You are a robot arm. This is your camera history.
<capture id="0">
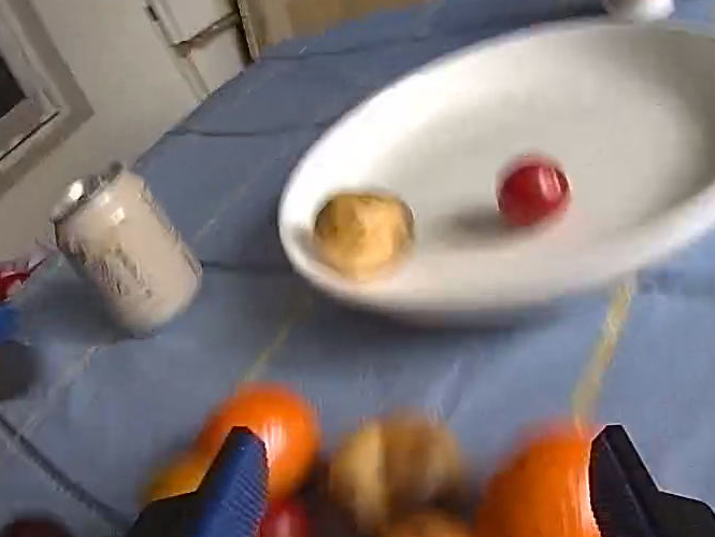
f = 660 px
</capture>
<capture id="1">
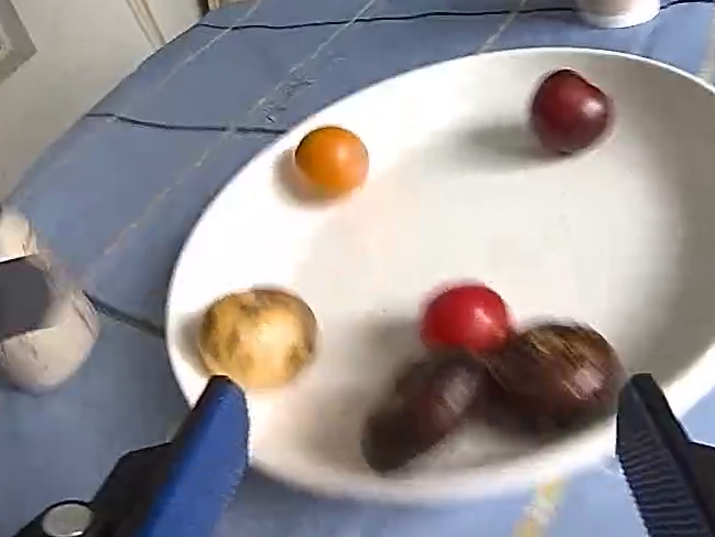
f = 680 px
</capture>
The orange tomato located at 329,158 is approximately 1.4 inches in width.
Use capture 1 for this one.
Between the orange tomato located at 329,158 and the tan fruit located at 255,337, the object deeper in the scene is the orange tomato.
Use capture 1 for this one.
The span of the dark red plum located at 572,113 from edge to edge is 1.5 inches.
